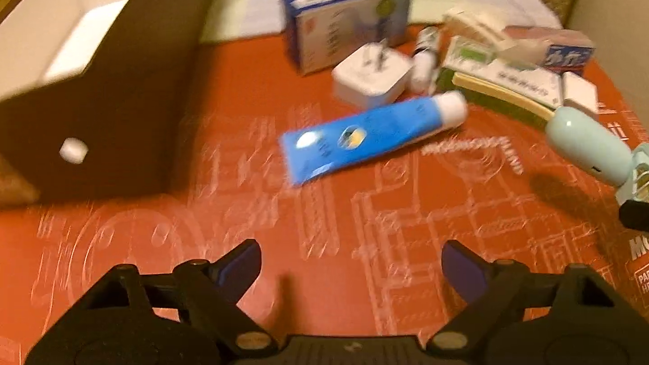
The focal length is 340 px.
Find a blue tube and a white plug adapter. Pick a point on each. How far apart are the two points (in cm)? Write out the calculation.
Blue tube: pixel (374, 132), depth: about 24.7 cm
White plug adapter: pixel (371, 78), depth: about 25.8 cm
Offset across the image: about 4.3 cm
Depth offset = 25.8 - 24.7 = 1.1 cm
Total distance = sqrt(offset across the image^2 + depth offset^2) = sqrt(4.3^2 + 1.1^2) = 4.4 cm
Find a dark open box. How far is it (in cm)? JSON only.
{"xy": [108, 92], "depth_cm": 14.0}
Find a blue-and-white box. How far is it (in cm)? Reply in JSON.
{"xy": [347, 20], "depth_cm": 27.5}
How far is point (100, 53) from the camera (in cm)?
12.9
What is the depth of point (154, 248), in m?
0.192
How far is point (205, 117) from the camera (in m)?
0.261
